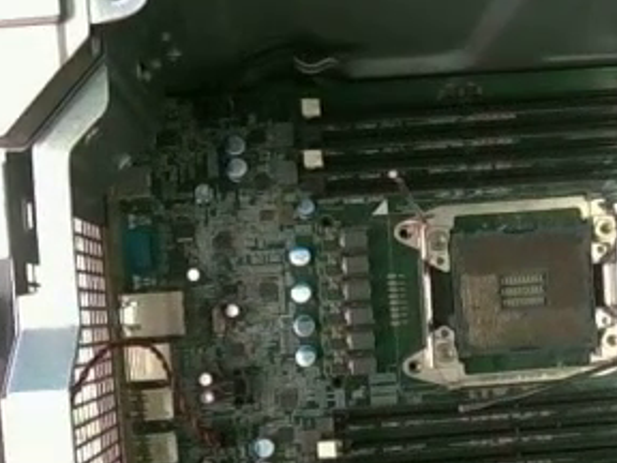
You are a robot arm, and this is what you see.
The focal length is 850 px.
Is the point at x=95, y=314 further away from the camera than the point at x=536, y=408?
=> no
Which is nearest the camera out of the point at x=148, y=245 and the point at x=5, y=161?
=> the point at x=5, y=161
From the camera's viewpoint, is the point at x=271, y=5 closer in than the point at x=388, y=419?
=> yes
